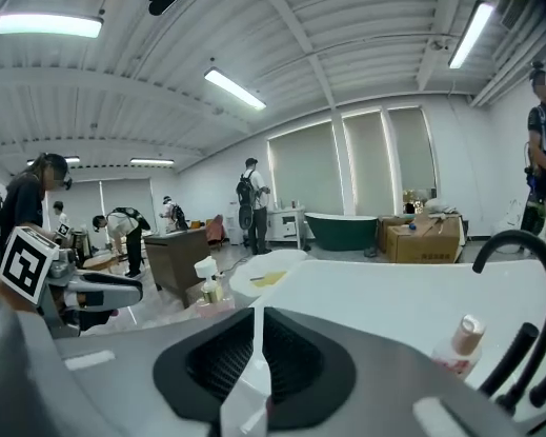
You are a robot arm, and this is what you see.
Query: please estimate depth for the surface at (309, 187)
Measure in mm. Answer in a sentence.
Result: In this image, the depth of the surface at (309, 187) is roughly 3192 mm.
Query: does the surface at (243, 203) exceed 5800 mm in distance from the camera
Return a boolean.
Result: False
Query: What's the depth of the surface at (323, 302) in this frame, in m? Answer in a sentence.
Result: The z-distance from the camera to the surface at (323, 302) is 0.772 m.
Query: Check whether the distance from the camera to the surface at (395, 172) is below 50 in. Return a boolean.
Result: False
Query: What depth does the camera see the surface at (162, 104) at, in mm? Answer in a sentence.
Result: From the viewpoint of this photo, the surface at (162, 104) is 1890 mm away.
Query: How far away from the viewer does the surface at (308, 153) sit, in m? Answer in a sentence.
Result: The z-distance from the camera to the surface at (308, 153) is 3.109 m.
